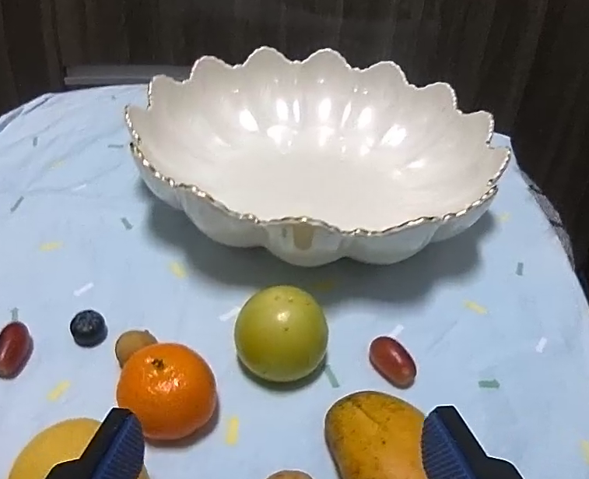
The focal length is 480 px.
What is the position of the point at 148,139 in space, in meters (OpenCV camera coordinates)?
(-0.106, -0.075, 0.337)

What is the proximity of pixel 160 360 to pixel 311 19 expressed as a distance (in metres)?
0.602

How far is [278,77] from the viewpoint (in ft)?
1.482

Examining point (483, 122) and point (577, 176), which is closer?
point (483, 122)

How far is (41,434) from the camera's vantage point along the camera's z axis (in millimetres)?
159

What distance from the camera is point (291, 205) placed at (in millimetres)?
363

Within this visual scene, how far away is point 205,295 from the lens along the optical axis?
0.290 metres

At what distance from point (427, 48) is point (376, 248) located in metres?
0.517

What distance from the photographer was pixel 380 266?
1.047 feet

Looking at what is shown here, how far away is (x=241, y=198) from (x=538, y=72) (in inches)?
22.07

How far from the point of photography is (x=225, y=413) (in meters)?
0.226

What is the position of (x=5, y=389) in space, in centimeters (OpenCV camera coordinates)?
(-15.8, 7.8, 21.9)

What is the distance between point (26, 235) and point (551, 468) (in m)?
0.371

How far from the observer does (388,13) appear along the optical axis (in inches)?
25.17

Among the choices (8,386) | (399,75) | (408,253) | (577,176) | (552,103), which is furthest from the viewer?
(577,176)

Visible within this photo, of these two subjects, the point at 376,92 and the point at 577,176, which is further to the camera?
the point at 577,176

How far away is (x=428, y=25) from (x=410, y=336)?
53.8 centimetres

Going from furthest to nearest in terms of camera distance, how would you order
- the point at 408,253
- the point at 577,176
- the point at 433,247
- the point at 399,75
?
the point at 577,176, the point at 399,75, the point at 433,247, the point at 408,253

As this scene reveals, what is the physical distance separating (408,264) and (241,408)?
0.156m

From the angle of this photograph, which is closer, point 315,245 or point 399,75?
point 315,245

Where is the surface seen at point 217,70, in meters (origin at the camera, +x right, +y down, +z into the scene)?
(-0.071, -0.160, 0.429)

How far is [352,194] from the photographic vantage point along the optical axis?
0.383 m

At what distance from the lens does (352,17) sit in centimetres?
65.2
